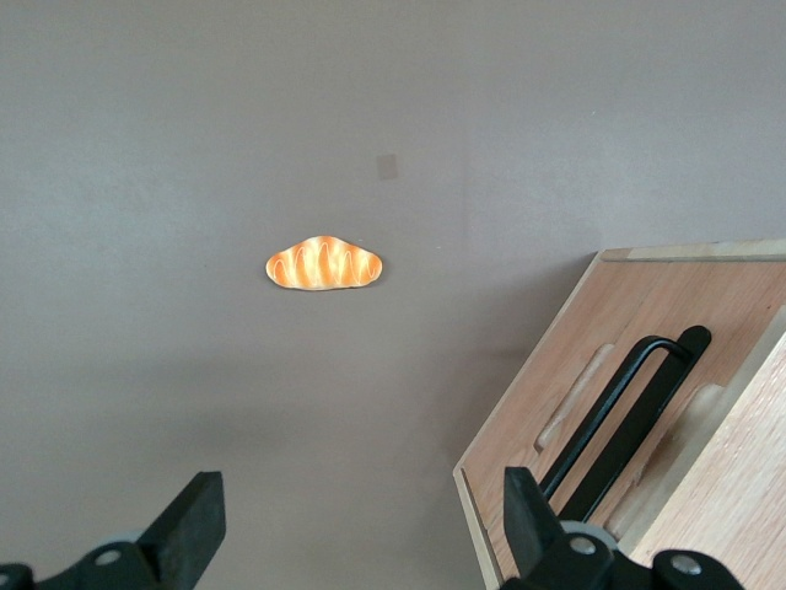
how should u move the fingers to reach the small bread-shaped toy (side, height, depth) To get to the small bread-shaped toy: 70 mm left, 31 mm up and 401 mm forward.
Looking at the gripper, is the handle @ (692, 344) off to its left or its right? Right, I think.
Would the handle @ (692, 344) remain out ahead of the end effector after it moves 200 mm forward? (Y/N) N
